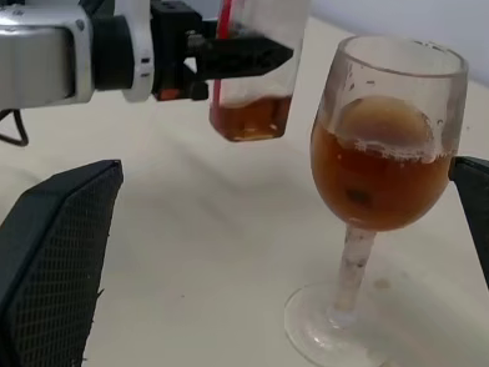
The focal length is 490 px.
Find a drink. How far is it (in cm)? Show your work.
Position in the image: (378, 169)
Edges: (317, 185), (435, 143)
Size in pixels = √((435 − 317)² + (185 − 143)²) = 125 px
Actual size ≈ 5.8 cm
Distance = focal length × actual size ÷ size in pixels = 490 × 5.8 ÷ 125 = 22.7 cm
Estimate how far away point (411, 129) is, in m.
0.21
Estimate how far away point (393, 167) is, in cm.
21.7
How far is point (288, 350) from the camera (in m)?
0.28
